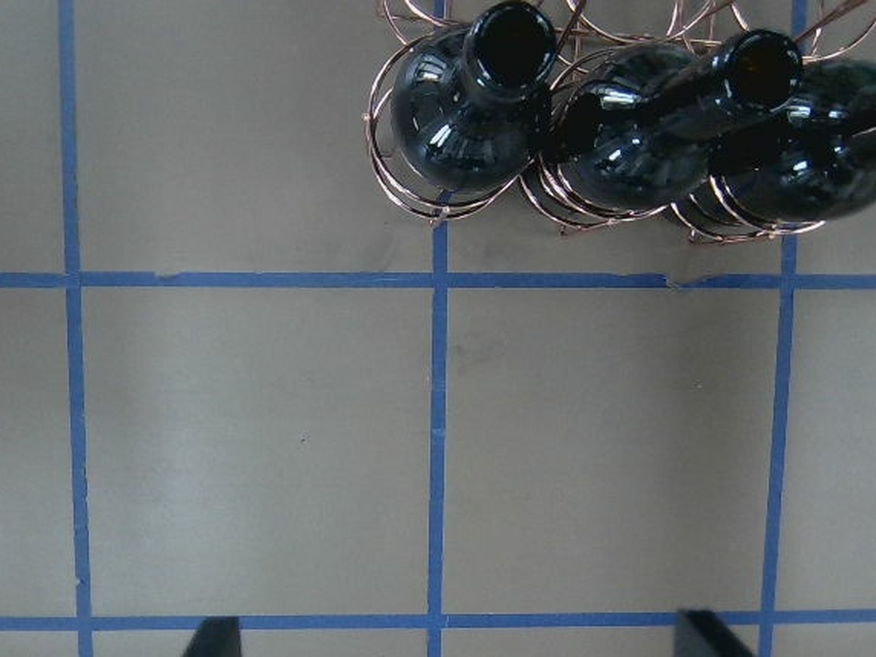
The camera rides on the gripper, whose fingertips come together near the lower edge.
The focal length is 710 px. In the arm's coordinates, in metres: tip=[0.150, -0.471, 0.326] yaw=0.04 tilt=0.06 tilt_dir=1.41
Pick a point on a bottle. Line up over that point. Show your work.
Bottle: at (452, 114)
Where the gripper would land: (414, 436)
Offset right in the image ≈ 0.013 m
Offset up in the image ≈ 0.160 m
Image right, in the arm's axes = (cos(yaw), sin(yaw)) = (cos(0.04), sin(0.04)) = (0.999, 0.040)
Image up, in the arm's axes = (-sin(yaw), cos(yaw)) = (-0.040, 0.999)
Move = offset right * image right + offset up * image up = 0.013 * (0.999, 0.040) + 0.160 * (-0.040, 0.999) = (0.007, 0.160) m
New position = tip + move = (0.150, -0.471) + (0.007, 0.160) = (0.157, -0.311) m
Distance to move = sqrt(0.007^2 + 0.160^2) = 0.160 m
Already lined up (within 0.02 m)? 0.160 >= 0.02, so no
